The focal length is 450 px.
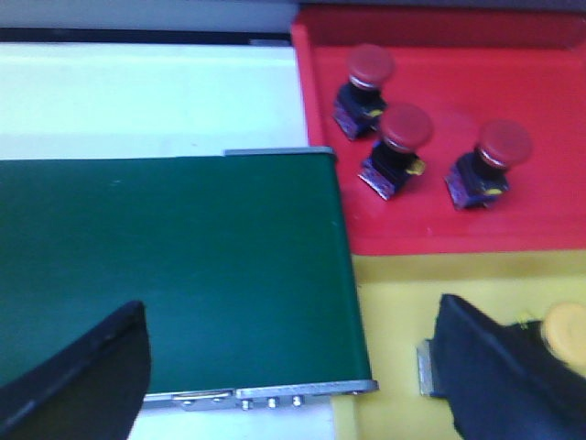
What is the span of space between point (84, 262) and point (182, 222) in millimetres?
60

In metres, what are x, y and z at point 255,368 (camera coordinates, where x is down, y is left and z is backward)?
(0.087, 0.019, -0.249)

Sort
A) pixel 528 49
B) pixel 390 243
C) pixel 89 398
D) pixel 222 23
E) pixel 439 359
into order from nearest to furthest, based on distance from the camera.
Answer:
pixel 89 398 < pixel 439 359 < pixel 390 243 < pixel 222 23 < pixel 528 49

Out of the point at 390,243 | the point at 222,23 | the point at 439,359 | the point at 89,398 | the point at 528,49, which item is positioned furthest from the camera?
the point at 528,49

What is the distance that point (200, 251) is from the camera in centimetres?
27.6

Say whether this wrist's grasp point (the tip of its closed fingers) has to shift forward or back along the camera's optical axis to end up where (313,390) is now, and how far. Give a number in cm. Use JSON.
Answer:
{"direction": "forward", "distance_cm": 13.0}

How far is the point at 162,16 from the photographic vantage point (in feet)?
1.380

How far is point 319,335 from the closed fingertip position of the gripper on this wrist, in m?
0.150

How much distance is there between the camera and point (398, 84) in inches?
17.41

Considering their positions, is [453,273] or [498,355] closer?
[498,355]

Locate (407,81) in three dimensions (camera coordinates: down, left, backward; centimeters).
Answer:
(-12.6, -11.5, -44.5)

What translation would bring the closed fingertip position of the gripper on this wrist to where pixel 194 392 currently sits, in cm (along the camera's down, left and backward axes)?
(6.5, 5.4, -12.5)

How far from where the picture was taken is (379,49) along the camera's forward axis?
1.154 feet

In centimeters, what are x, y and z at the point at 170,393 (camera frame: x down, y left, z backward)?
(9.7, 6.3, -24.0)

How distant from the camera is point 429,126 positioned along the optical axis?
32.3cm

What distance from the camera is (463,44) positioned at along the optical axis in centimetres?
46.2

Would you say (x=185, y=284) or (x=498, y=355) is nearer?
(x=498, y=355)

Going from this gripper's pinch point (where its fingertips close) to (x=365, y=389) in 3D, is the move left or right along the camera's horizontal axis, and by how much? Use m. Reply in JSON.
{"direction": "right", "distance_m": 0.038}

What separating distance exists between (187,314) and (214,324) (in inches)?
0.66

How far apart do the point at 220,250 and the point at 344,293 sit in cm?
8.1

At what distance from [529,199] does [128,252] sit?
1.078 ft

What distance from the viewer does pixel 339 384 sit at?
248 mm

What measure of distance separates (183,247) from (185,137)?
0.149 m

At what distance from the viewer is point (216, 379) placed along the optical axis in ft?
0.802

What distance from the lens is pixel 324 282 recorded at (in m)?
0.275

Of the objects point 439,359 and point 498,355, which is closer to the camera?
point 498,355

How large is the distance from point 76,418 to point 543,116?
1.552 ft
